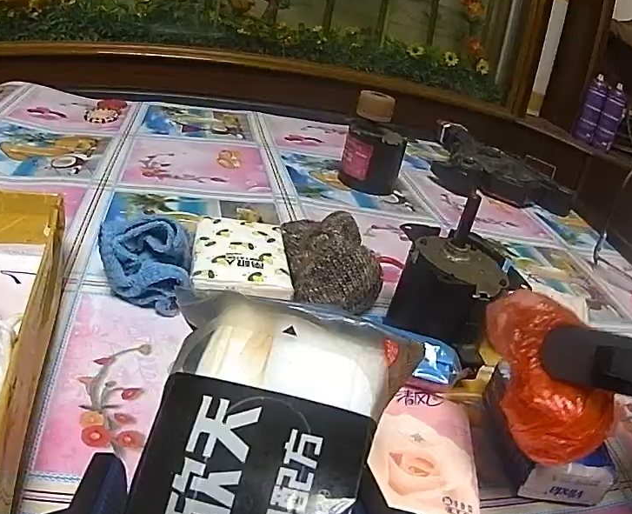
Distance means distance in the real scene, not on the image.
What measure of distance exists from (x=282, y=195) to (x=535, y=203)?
349mm

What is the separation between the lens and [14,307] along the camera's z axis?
24.3 cm

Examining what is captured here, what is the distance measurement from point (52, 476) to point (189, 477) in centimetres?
10.7

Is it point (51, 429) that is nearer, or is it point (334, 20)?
point (51, 429)

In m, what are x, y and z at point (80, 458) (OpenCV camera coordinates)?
(-0.089, 0.077, 0.180)

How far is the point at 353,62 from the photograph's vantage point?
1403 millimetres

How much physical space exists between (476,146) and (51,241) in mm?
575

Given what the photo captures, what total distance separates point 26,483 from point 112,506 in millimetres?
102

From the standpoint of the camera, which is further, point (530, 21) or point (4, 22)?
point (530, 21)

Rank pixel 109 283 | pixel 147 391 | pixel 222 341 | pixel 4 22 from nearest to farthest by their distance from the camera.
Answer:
pixel 222 341, pixel 147 391, pixel 109 283, pixel 4 22

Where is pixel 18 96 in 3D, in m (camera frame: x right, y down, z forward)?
(-0.351, -0.208, 0.561)

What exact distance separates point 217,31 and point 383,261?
114.1cm

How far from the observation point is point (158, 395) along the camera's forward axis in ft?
0.729

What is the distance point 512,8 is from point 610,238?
3.750ft

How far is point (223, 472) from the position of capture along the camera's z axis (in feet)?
0.330

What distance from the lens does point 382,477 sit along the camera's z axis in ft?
0.578

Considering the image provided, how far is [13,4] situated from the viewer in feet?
3.658

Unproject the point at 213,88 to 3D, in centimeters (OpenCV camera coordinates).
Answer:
(-24.5, -43.0, 128.8)

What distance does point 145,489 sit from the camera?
0.096 m

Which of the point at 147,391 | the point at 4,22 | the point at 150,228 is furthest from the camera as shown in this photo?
the point at 4,22

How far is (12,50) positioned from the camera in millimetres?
1110

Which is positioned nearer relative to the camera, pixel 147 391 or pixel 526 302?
pixel 526 302

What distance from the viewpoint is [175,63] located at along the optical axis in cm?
123.6
